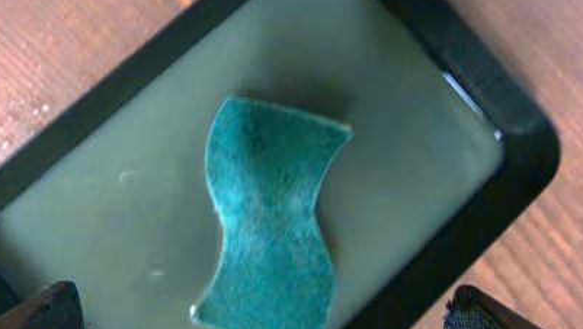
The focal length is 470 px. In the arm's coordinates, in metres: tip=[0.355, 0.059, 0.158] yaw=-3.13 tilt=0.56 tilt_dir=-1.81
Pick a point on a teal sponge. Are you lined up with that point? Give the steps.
Teal sponge: at (269, 222)
Going straight down, the gripper lands at: (219, 232)
Offset right in the image ≈ 0.024 m
Offset up in the image ≈ 0.006 m
Image right, in the arm's axes = (cos(yaw), sin(yaw)) = (cos(-3.13), sin(-3.13)) = (-1.000, -0.012)
Image up, in the arm's axes = (-sin(yaw), cos(yaw)) = (0.012, -1.000)
Move = offset right × image right + offset up × image up = 0.024 × (-1.000, -0.012) + 0.006 × (0.012, -1.000) = (-0.024, -0.006) m
Target = tip + move = (0.355, 0.059) + (-0.024, -0.006) = (0.331, 0.053) m
Distance to move = √((-0.024)² + (-0.006)²) = 0.025 m
Lined up (within 0.02 m)? 0.025 ≥ 0.02, so no
